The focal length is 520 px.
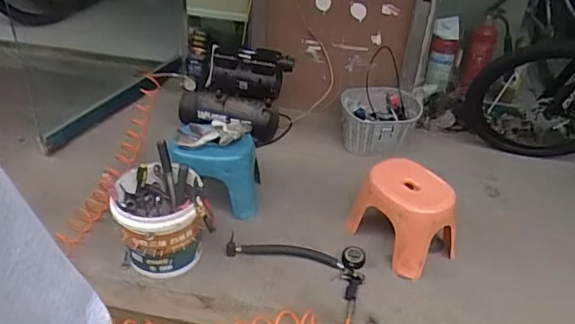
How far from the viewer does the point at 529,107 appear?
2.028 metres

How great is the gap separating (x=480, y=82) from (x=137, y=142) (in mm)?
1367

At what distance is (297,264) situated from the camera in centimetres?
164.2

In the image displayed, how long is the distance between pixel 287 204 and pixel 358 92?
1.897ft

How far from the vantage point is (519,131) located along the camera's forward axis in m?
2.297

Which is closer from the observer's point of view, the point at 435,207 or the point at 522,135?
the point at 435,207

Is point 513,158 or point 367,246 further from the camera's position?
point 513,158

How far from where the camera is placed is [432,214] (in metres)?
1.546

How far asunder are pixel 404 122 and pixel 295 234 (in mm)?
611

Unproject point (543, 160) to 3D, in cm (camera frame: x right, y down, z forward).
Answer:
(101.6, -0.4, 205.3)

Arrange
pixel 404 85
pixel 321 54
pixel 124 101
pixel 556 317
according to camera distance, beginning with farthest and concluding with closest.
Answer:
pixel 404 85 > pixel 321 54 > pixel 124 101 > pixel 556 317

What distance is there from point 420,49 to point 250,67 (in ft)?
2.624

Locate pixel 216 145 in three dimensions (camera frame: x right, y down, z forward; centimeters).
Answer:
(-22.9, -5.2, 166.7)

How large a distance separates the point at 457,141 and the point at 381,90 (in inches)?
16.15

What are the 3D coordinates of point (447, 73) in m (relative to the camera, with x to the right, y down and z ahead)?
(0.733, -0.405, 2.371)

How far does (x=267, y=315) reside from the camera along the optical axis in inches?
59.42

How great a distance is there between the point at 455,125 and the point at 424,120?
5.45 inches

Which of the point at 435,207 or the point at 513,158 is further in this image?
the point at 513,158

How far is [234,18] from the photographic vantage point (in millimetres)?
2210

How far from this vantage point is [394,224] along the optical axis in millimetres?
1575

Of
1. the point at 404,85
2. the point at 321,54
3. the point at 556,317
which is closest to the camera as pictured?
the point at 556,317

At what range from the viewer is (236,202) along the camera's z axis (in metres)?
1.765

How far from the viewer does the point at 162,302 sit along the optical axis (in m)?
1.566
